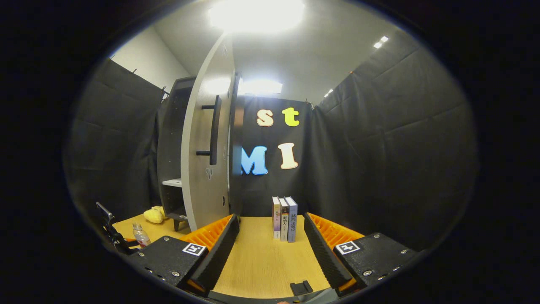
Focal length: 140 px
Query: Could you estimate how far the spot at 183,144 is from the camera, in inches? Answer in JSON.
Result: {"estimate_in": 7.0}
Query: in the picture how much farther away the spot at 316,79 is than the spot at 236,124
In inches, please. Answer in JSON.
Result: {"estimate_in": 68.2}
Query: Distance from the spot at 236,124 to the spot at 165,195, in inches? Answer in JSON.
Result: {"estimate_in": 22.1}
